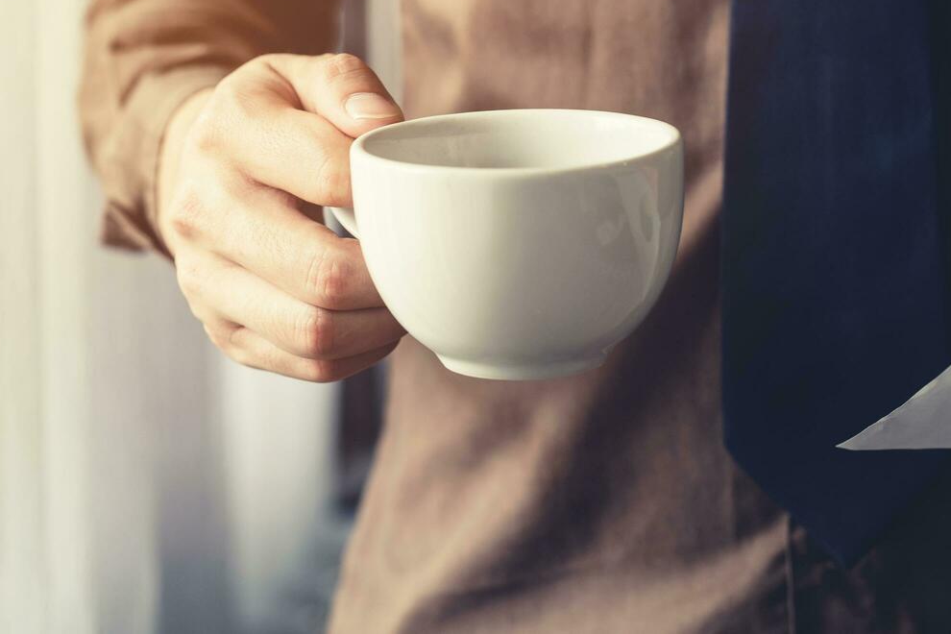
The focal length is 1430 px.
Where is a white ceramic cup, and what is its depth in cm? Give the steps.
Location: (519, 231)
Edge pixels: (347, 230), (680, 227)
Size in the image = √((680 − 347)² + (230 − 227)²) = 333 px
Real size ≈ 9.8 cm
Depth = focal length × real size / size in the image = 1430 × 9.8 / 333 = 42.1 cm
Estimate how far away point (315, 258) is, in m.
0.48
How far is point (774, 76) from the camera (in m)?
0.49
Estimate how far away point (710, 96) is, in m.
0.56
